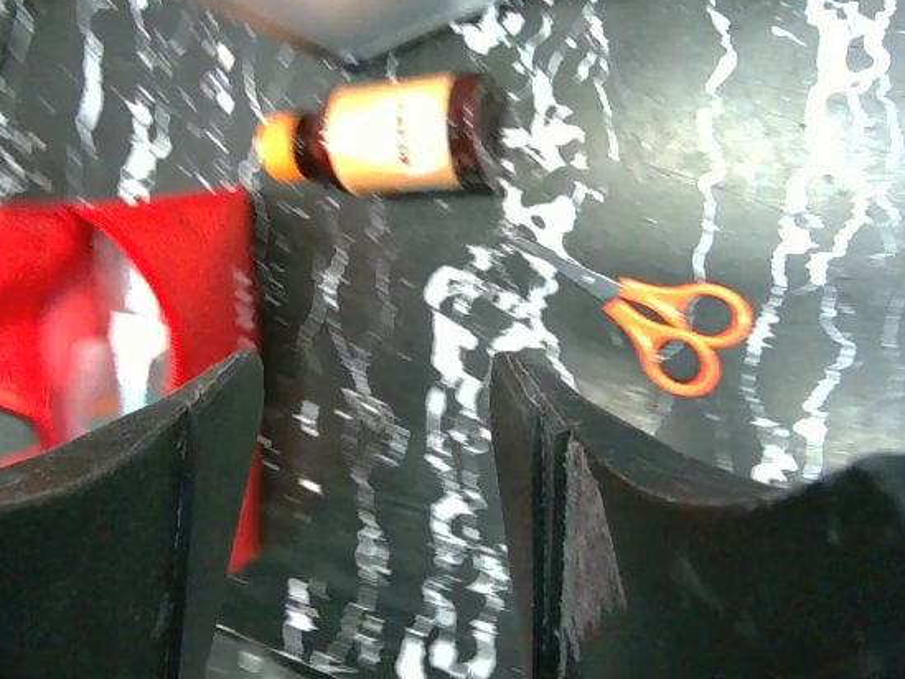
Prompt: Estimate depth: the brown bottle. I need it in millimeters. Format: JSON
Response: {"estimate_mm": 238}

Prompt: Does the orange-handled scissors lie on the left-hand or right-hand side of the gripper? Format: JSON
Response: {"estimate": "right"}

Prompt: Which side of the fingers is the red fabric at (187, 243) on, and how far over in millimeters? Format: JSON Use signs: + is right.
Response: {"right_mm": -73}

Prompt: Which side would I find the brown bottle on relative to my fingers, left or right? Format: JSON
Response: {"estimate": "right"}

